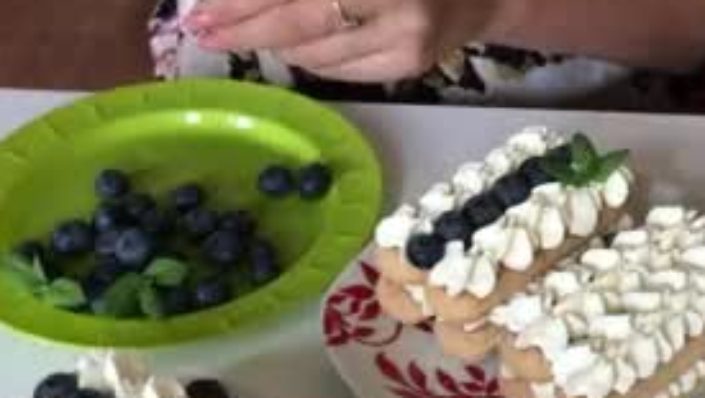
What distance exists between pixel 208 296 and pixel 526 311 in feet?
0.65

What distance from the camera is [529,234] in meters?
0.86

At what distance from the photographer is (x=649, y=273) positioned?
0.84m

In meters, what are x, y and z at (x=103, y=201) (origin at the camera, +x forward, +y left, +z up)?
(1.00, 0.15, 0.00)

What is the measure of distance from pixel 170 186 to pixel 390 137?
0.48 feet

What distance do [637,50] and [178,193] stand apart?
0.33m

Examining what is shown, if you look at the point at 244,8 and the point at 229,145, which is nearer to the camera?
the point at 244,8

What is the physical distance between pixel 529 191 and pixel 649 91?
0.39m

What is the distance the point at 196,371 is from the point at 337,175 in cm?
17

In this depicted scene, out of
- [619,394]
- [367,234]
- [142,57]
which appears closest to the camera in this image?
[619,394]

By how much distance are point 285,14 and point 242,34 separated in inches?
1.1

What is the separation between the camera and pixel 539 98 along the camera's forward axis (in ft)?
4.06

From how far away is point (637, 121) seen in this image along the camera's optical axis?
1.06 m

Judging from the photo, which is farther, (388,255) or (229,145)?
(229,145)

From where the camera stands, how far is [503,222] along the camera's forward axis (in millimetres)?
867

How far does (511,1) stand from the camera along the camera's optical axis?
1.02 metres

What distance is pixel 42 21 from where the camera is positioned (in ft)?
8.95

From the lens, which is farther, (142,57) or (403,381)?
(142,57)

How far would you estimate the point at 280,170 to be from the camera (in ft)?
3.34

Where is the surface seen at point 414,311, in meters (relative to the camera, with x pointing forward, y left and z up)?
(0.88, -0.03, -0.06)

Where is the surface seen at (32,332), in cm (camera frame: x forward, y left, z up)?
(91, 18, -7)

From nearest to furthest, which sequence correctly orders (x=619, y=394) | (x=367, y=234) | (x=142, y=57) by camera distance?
(x=619, y=394) → (x=367, y=234) → (x=142, y=57)

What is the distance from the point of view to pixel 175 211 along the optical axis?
1000 mm
